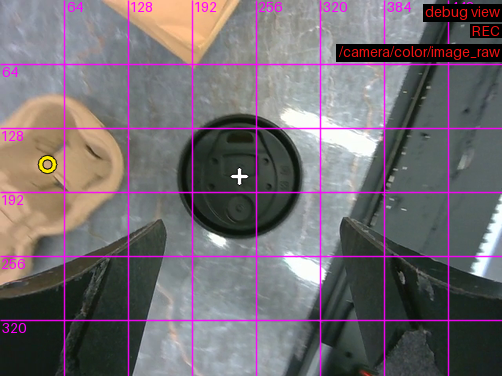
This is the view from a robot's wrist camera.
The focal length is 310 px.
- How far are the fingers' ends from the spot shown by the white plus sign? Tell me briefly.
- Distance is 2.5 inches.
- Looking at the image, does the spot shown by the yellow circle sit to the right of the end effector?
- No
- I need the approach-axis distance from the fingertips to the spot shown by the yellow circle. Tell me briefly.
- Still 4.9 inches.
